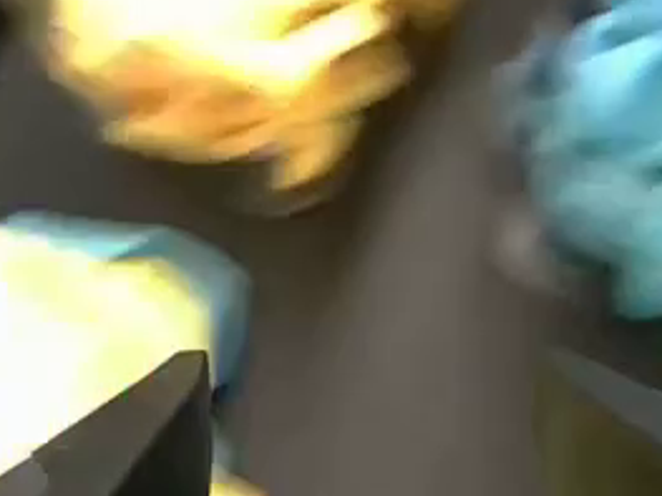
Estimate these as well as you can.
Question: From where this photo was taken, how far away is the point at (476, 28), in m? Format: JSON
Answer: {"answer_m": 0.471}

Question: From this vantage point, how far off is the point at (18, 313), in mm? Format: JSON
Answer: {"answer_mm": 295}

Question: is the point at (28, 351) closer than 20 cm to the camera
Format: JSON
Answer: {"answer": false}

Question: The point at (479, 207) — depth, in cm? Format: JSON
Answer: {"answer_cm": 40.9}

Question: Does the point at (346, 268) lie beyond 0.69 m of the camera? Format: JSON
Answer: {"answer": false}

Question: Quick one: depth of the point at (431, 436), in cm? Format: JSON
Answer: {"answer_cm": 35.0}

